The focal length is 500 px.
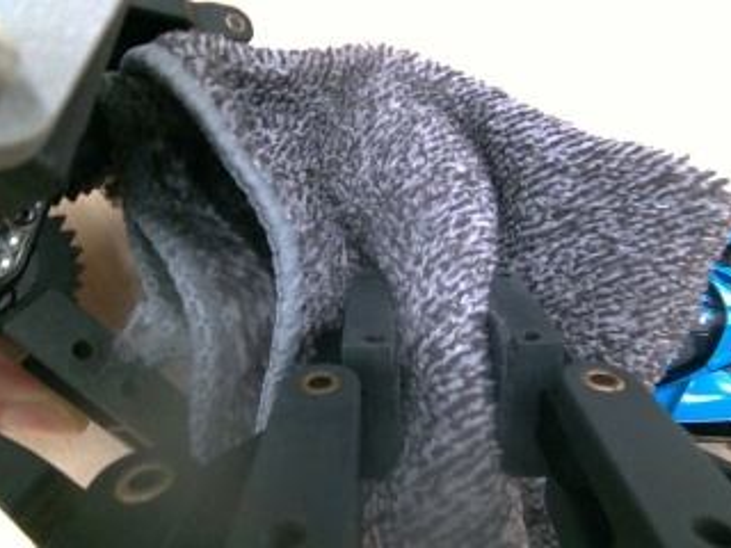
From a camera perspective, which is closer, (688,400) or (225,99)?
(225,99)

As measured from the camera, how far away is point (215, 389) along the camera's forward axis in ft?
0.288

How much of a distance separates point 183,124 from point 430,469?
73 millimetres

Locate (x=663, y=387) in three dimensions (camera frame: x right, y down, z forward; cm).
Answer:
(6.9, 2.6, 11.2)

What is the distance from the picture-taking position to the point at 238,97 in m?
0.094

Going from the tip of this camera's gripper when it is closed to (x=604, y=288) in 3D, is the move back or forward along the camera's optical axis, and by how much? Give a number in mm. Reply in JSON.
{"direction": "back", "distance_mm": 20}

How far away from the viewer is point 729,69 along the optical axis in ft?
0.590

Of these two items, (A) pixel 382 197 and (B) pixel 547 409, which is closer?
(B) pixel 547 409

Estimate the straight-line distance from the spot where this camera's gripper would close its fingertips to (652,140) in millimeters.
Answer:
118

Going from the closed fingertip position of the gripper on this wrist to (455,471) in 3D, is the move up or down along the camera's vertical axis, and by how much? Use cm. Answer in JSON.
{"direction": "down", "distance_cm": 2.5}

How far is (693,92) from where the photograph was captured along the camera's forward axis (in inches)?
6.96

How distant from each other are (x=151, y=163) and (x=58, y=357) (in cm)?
3.6

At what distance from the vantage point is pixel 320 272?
0.092 metres

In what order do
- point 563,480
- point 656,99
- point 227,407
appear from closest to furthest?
point 563,480 < point 227,407 < point 656,99

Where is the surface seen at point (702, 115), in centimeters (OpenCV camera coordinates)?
(12.2, -5.8, 17.3)

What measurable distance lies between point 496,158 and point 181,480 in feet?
0.263

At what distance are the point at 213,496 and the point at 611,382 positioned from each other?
0.055m

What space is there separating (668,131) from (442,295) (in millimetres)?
139

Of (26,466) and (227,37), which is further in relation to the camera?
(227,37)

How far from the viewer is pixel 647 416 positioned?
61mm

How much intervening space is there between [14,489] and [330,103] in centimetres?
9.0

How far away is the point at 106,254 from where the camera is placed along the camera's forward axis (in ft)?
0.547

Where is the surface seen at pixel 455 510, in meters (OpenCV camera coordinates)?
(0.014, 0.037, 0.077)

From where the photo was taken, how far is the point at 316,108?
108 mm

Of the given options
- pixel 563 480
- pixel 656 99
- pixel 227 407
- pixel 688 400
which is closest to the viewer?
pixel 563 480

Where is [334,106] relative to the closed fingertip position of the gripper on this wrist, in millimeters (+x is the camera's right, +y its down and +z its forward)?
(-21, -44, 0)

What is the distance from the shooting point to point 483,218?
0.089 m
